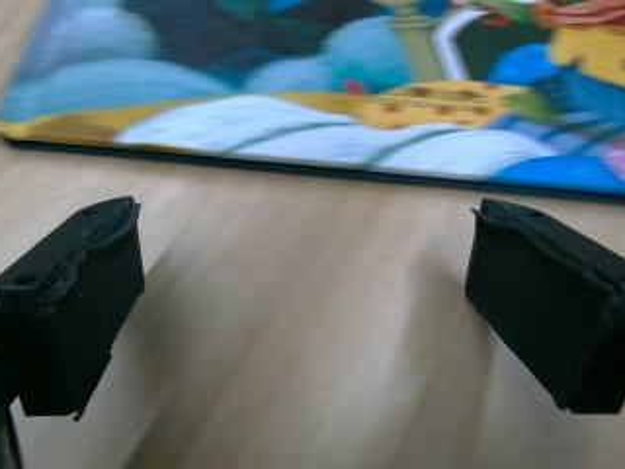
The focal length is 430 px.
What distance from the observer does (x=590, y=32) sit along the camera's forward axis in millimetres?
144

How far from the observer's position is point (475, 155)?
4.78 inches

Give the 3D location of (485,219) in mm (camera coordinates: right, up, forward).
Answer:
(34, 3, 86)

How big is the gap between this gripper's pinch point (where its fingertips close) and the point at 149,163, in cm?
5.0

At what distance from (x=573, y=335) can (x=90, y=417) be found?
9.2 cm

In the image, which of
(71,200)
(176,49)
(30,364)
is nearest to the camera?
(30,364)

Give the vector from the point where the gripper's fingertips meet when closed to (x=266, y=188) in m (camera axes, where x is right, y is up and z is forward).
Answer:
(-0.013, 0.014, 0.001)

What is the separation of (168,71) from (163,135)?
0.076 feet

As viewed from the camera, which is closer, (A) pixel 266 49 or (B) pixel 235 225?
(B) pixel 235 225

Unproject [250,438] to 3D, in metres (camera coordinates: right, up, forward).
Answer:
(-0.013, -0.043, 0.089)

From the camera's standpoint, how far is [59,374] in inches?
2.38

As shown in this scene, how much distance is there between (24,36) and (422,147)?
0.417 ft

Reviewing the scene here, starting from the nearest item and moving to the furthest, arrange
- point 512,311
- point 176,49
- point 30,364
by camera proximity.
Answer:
point 30,364, point 512,311, point 176,49

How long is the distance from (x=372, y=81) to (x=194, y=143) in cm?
5.6

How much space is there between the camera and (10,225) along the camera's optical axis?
0.101 metres

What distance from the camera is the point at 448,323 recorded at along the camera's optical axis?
10.3 centimetres

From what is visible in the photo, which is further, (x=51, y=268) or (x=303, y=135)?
(x=303, y=135)

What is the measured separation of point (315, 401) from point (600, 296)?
57 mm

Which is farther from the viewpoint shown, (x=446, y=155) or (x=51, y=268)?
(x=446, y=155)

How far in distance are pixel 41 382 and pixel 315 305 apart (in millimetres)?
59

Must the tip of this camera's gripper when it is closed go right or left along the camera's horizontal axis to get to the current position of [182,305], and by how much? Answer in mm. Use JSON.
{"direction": "left", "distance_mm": 31}

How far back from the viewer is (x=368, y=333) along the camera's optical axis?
10.0cm

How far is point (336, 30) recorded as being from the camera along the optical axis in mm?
135

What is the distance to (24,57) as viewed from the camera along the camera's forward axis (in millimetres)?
122

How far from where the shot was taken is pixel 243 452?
87 millimetres

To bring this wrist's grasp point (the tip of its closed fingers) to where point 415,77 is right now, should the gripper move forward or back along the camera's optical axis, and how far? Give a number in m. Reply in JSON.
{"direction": "forward", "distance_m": 0.019}

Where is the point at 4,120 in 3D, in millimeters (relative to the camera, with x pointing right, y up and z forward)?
(-87, 32, 112)
